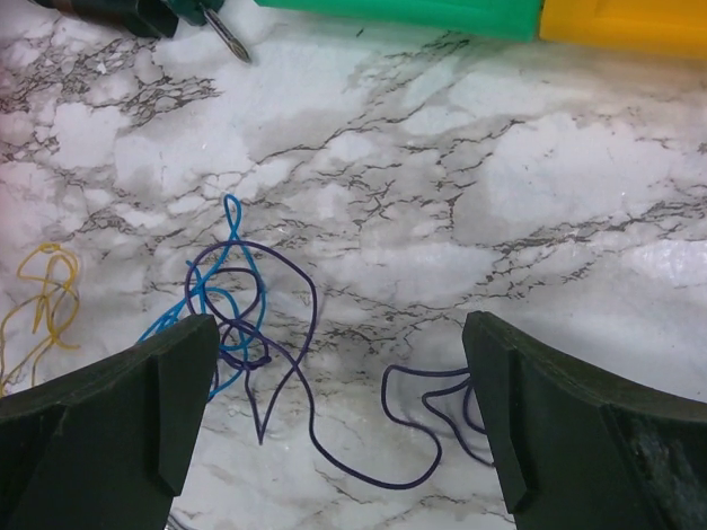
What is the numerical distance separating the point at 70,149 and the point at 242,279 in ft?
0.495

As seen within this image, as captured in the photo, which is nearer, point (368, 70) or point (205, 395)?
point (205, 395)

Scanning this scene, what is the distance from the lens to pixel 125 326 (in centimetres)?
24.7

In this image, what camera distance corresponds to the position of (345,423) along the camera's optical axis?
19.6cm

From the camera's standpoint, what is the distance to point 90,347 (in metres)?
0.256

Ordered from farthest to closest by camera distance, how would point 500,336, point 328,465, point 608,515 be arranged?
1. point 328,465
2. point 500,336
3. point 608,515

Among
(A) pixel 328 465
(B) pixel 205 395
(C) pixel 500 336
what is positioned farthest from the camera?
(A) pixel 328 465

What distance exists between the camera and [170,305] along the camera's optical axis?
0.773 ft

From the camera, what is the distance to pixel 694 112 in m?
0.154

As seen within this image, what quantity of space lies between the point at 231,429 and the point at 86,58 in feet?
0.778

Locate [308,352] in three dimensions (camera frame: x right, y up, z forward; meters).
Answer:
(-0.021, -0.040, 0.204)

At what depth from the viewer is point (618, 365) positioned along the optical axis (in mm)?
159

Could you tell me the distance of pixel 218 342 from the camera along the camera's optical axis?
0.496 feet

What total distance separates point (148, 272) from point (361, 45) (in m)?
0.161

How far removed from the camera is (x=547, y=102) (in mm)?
172

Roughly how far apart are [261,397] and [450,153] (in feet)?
0.466

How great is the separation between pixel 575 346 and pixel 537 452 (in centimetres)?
8.4

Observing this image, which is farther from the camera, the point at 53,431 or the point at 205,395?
the point at 205,395

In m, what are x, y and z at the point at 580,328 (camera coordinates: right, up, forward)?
(0.085, -0.024, 0.164)

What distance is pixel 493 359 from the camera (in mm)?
123

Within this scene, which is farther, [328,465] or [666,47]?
[328,465]

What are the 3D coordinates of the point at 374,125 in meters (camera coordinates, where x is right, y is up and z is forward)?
(0.010, 0.062, 0.198)

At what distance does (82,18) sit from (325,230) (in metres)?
0.197
